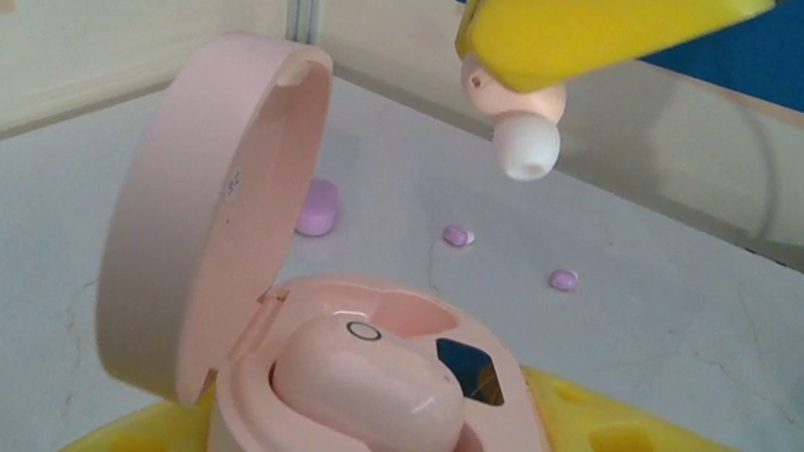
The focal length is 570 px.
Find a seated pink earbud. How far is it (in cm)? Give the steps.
Position in the image: (344, 374)
Opposite edges: (289, 340), (458, 435)
Size in pixels = √((458 - 289)² + (435 - 340)²) = 194 px
Real size ≈ 2.1 cm
Distance from the camera = focal length × real size / size in pixels = 570 × 2.1 / 194 = 6.2 cm
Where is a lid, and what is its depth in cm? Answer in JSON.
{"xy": [222, 165], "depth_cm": 4.5}
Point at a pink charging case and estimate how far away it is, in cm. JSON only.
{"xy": [180, 245], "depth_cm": 4.6}
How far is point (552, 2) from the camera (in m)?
0.084
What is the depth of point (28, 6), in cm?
53.8
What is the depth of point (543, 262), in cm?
50.9
